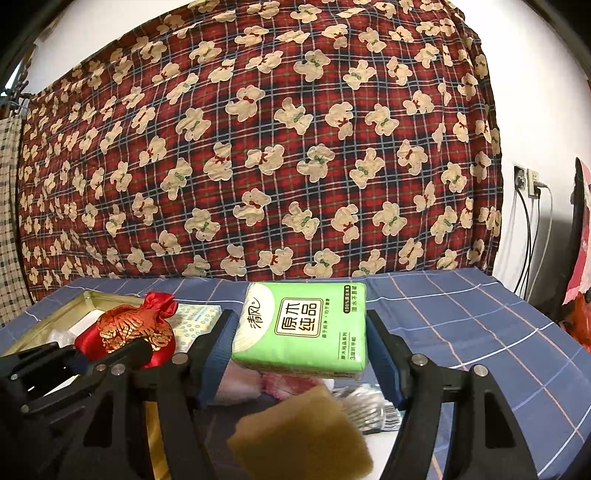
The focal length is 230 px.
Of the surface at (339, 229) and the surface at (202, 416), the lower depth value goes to the surface at (202, 416).
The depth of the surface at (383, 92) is 0.36 meters.
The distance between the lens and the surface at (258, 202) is 0.42 meters.
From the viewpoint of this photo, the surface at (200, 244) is 0.44 meters away.
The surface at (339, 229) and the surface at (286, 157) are 0.18 meters apart.
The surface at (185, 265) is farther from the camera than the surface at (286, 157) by 0.06 meters.
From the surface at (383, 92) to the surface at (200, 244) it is 0.51 meters.
